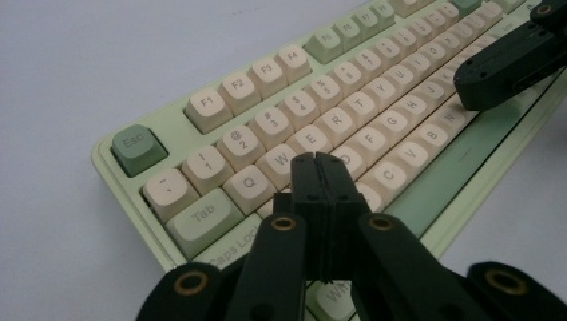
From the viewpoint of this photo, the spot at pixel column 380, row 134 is 14.8 centimeters away.
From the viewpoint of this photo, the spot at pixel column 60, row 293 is 12.7 centimeters away.
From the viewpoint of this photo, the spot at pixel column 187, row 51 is 22.0 centimeters away.
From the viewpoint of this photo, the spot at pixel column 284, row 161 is 13.5 centimeters away.
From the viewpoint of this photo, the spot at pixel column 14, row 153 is 16.4 centimeters away.
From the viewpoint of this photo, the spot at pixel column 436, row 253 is 12.3 centimeters away.
